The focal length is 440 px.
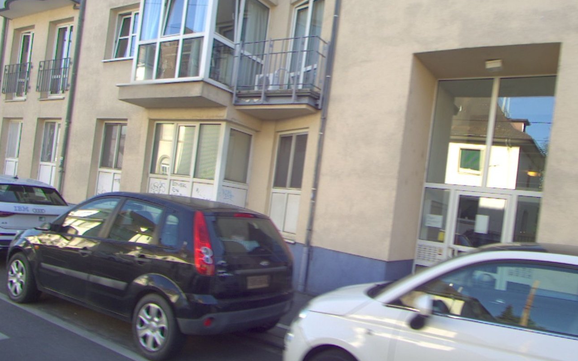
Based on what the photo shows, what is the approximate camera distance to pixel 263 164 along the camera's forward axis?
9.93 meters

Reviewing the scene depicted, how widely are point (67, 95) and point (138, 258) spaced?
10.1 m

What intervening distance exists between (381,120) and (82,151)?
27.5ft

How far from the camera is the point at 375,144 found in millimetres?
7377

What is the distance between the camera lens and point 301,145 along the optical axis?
29.5ft

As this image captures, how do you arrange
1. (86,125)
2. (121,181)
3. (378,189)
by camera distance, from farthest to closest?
(86,125), (121,181), (378,189)

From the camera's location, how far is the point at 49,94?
45.1ft

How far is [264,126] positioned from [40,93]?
25.1ft

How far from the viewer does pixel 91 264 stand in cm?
472

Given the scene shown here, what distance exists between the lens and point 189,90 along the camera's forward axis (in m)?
8.84

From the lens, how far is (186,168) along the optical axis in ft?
32.8

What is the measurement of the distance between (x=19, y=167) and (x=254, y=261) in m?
12.4

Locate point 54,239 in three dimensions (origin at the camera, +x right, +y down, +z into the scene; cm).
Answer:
(-264, 66, 528)

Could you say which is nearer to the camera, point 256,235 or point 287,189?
point 256,235

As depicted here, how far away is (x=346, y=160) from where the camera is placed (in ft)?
25.6

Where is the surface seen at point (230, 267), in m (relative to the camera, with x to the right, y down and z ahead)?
(-0.53, 0.78, 4.12)

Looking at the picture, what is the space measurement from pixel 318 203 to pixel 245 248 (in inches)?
153

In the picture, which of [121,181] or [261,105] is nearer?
[261,105]

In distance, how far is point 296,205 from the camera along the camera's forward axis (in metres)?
8.89

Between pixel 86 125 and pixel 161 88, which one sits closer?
pixel 161 88

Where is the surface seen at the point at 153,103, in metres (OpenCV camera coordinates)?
(-2.79, -1.53, 9.69)

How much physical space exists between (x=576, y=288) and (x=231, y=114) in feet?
25.4

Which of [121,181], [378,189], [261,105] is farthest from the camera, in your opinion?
[121,181]
